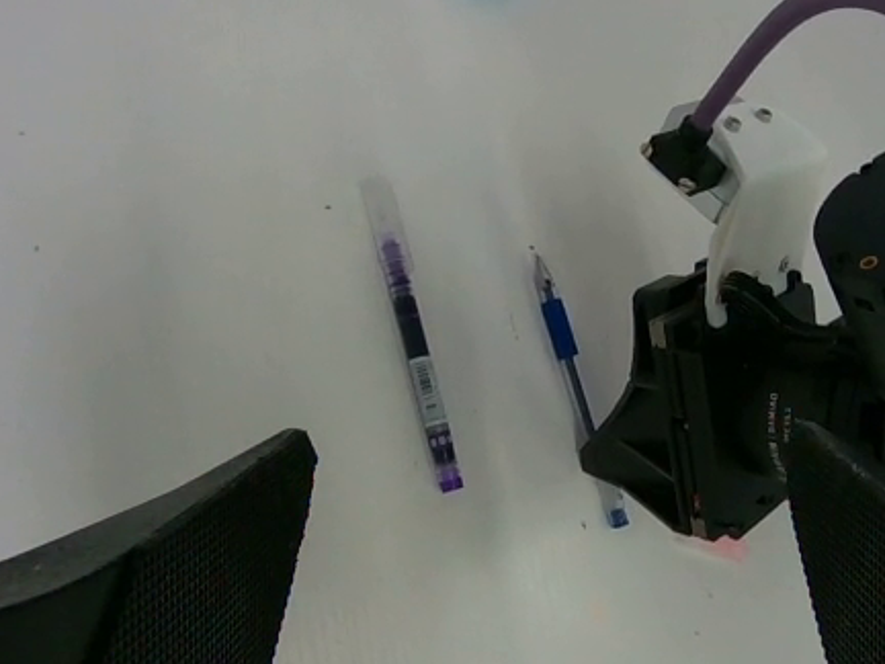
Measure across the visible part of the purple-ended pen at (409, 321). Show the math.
Real size ≈ 14.4 cm
Edge pixels: (374, 178), (452, 490)
Size in the image = √((452 - 374)² + (490 - 178)²) = 322 px
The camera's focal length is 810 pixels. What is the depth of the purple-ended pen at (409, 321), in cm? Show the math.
Depth = focal length · real size / size in the image = 810 · 14.4 / 322 = 36.2 cm
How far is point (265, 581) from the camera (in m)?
0.125
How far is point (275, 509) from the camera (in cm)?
13.0
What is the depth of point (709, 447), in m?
0.283
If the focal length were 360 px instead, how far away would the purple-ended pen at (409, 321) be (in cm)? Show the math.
Depth = focal length · real size / size in the image = 360 · 14.4 / 322 = 16.1 cm
